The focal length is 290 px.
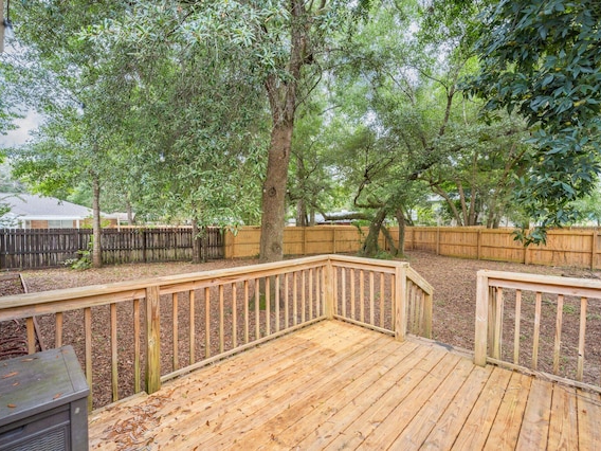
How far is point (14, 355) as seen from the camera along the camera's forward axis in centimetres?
285

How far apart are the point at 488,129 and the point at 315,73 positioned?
5314 mm

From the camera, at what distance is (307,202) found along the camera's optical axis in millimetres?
12184

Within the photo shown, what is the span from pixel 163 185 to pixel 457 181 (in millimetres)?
12191

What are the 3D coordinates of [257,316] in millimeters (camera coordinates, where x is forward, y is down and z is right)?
(3137, 974, -454)

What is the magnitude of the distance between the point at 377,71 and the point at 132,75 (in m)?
4.57

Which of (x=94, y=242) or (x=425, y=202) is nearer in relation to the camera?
(x=94, y=242)

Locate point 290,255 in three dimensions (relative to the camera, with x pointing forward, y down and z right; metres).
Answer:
(12.14, 1.26, -0.39)

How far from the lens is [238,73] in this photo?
3.97 m

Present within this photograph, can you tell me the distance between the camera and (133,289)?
2.22 m

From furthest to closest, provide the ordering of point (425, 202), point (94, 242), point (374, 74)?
1. point (425, 202)
2. point (94, 242)
3. point (374, 74)

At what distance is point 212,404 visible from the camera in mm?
2147

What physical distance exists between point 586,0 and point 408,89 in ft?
24.3

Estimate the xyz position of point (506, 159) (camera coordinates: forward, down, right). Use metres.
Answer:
(10.56, -2.47, 7.72)

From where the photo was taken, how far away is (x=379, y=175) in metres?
10.6

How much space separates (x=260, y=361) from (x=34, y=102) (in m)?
9.00

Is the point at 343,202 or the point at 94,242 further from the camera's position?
the point at 343,202

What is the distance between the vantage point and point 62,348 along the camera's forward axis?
1601 millimetres

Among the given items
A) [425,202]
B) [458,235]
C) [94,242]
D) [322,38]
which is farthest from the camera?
[425,202]

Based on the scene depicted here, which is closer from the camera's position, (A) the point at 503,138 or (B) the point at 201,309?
(B) the point at 201,309

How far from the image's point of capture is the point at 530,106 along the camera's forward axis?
2.32 meters

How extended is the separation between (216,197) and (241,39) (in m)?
1.72

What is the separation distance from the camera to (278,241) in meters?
5.04
